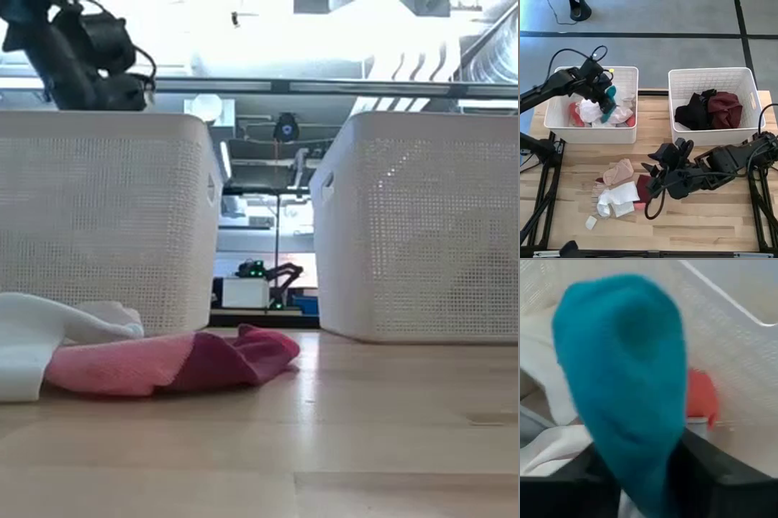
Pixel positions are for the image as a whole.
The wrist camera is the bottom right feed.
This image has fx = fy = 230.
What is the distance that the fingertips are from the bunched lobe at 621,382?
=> 5.0 cm.
